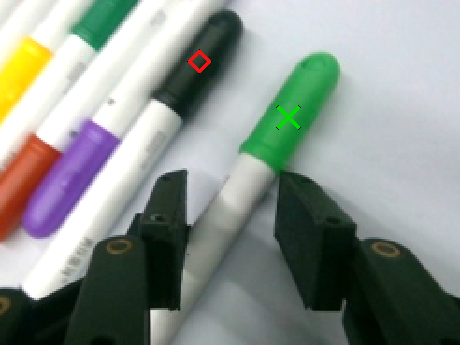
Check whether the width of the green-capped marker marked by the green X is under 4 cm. yes
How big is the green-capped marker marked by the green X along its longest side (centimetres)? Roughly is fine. 5 cm
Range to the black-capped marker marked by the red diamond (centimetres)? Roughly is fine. 12 cm
